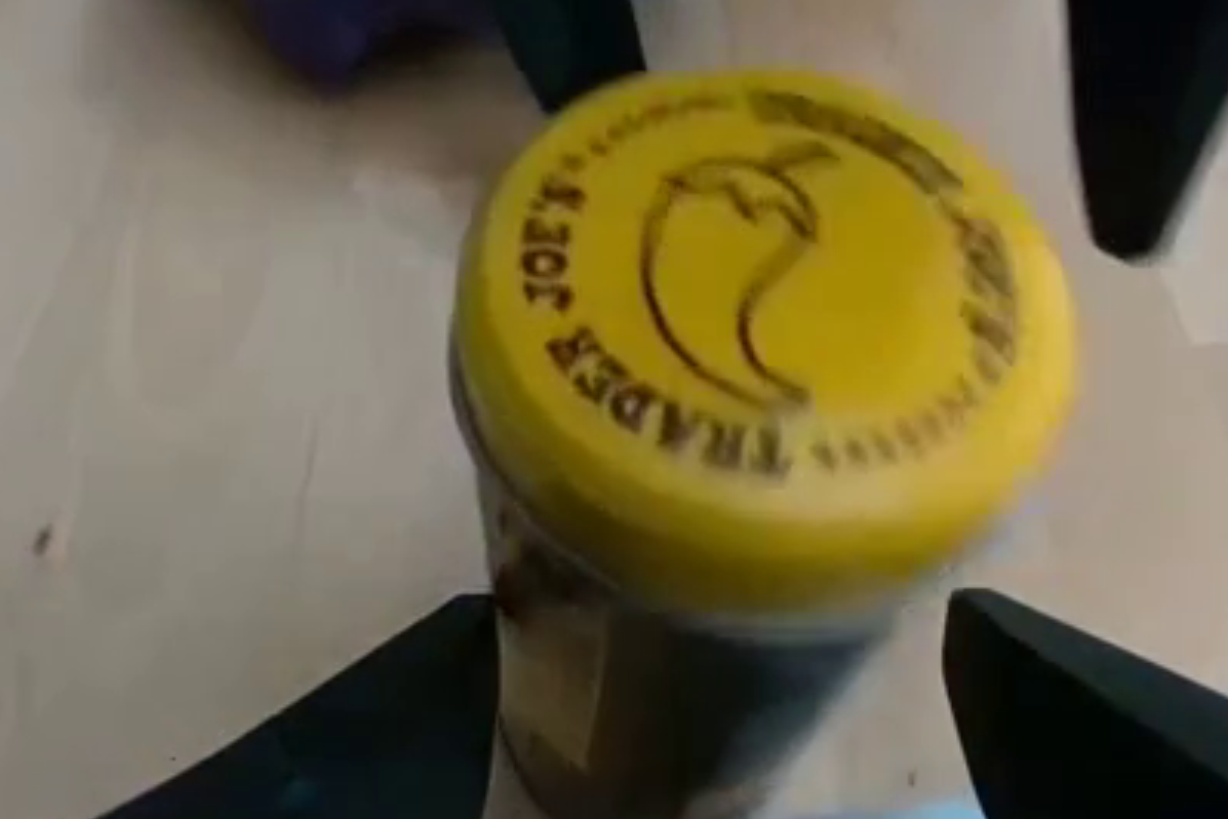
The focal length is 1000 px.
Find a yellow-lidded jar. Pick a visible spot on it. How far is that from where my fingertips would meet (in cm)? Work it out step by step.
Where the fingertips would meet: at (716, 637), depth: about 10.9 cm
Yellow-lidded jar: at (764, 334), depth: about 7.4 cm
Forward = object depth - fingertip depth = 7.4 - 10.9 = -3.5 cm
Right of the fingertips: about 0.0 cm
Down from the fingertips: about -2.8 cm
Straight-line distance = sqrt(forward^2 + right^2 + down^2) = sqrt((-3.5)^2 + 0.0^2 + (-2.8)^2) = 4.5 cm
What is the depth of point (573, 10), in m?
0.098
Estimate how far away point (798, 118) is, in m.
0.086
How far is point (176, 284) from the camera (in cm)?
21.5
